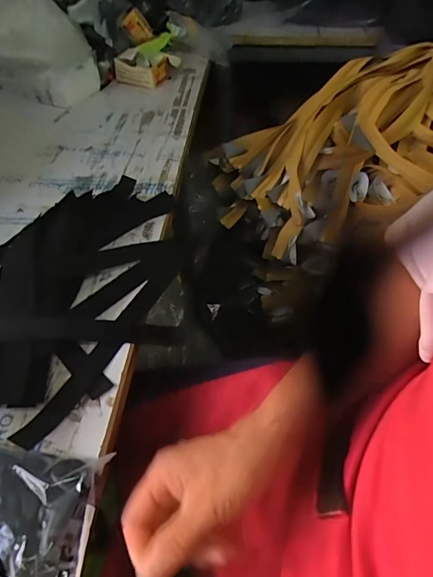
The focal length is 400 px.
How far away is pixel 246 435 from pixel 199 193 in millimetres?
675

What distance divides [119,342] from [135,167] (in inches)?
13.23

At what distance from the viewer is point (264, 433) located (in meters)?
0.28

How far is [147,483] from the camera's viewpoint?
0.28 m

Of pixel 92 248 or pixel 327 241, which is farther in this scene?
pixel 327 241

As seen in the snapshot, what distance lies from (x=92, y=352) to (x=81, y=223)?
20.3 cm

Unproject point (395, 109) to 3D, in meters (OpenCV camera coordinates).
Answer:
(0.271, -0.270, 0.597)

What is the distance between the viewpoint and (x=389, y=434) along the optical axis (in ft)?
0.91

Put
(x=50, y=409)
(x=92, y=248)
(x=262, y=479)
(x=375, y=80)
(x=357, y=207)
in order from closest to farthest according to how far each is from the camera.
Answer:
(x=262, y=479)
(x=50, y=409)
(x=92, y=248)
(x=357, y=207)
(x=375, y=80)

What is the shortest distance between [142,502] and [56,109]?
0.74 meters

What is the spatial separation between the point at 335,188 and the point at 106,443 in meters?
0.50

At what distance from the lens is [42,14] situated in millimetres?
706

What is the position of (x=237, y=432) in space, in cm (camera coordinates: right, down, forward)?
(1.5, 10.4, 28.5)

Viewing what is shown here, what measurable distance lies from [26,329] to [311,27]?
106.9cm

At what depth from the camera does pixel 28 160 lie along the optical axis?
657 mm

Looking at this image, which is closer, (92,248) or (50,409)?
(50,409)

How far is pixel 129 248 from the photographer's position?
0.50 metres

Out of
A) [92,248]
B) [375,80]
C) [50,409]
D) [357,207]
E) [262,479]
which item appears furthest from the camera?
[375,80]

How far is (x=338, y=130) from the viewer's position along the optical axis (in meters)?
0.63

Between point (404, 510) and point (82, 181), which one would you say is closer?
point (404, 510)

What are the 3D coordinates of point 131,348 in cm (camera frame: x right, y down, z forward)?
(-9.0, 6.4, 42.2)

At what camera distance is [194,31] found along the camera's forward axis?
2.898 ft

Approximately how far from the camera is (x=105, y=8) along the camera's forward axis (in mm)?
840
